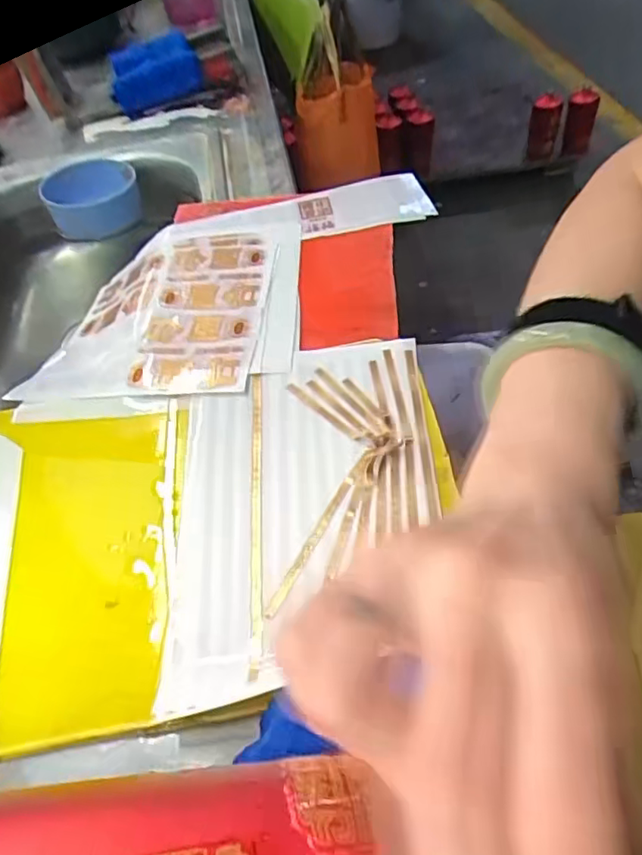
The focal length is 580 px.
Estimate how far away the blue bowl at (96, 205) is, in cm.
72.1
